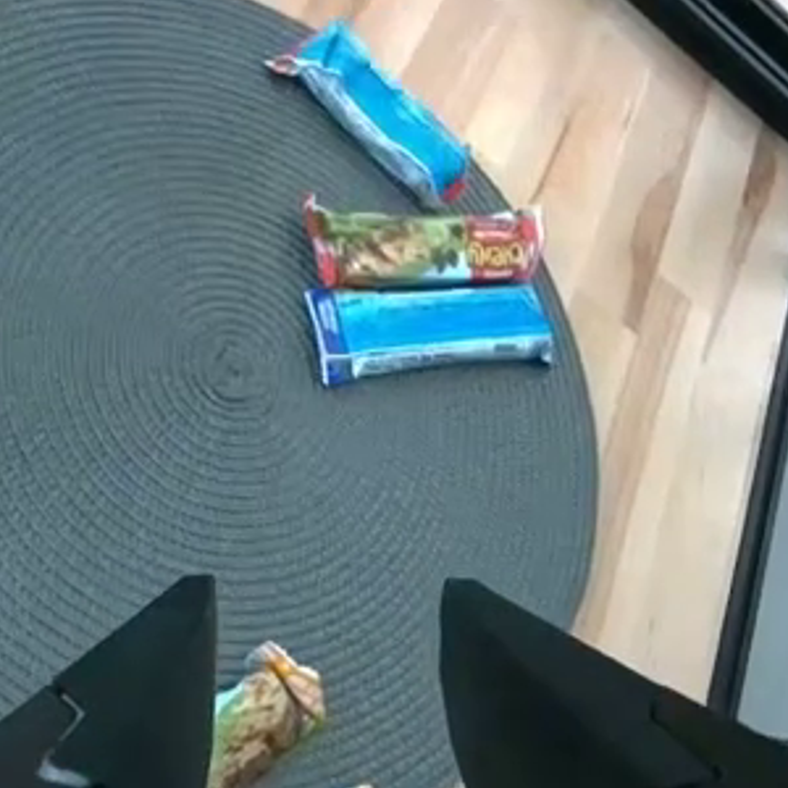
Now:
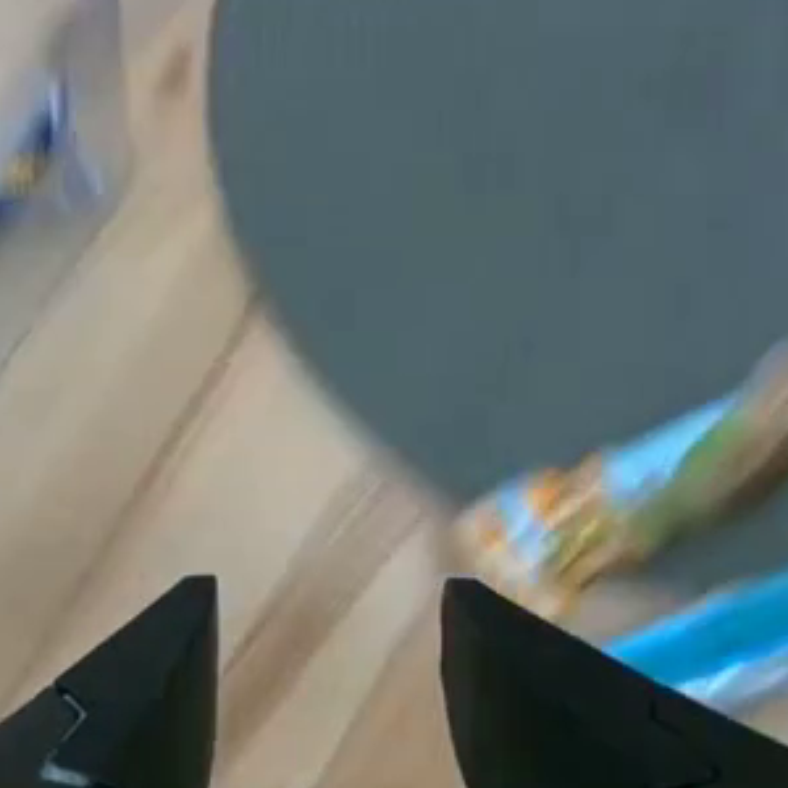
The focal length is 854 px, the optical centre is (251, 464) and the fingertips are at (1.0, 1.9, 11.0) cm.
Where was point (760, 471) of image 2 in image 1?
[252, 761]
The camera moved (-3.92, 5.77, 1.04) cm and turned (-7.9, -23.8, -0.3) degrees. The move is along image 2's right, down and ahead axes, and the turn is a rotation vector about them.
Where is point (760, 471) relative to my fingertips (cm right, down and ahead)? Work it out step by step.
In image 1: (252, 761)
Lens distortion: small
Corrected for the turn = (252, 761) rotated by (7.9, 23.8, 0.3) degrees = (620, 654)
Disparity in y = 654 − 471 = 183 px
Pixels from centre = 654 − 464 = 190 px
Depth = (focal length × move down − pixels from centre × move ahead) ÷ disparity = (854 × 5.77 − 190 × 1.04) ÷ 183 = (4927.58 − 197.6) ÷ 183 = 4729.98 ÷ 183 = 25.8 cm
Right of the camera = (x − centre x) × depth ÷ focal length = (760 − 251) × 25.8 ÷ 854 = 15.4 cm
Down from the camera = (y − centre y) × depth ÷ focal length = (471 − 464) × 25.8 ÷ 854 = 0.2 cm
Offset = (right, down, depth) − fingertips = (15.4, 0.2, 25.8) − (1.0, 1.9, 11.0) = (14.4, -1.7, 14.8) cm
Would the fingertips close on that exact spot? no
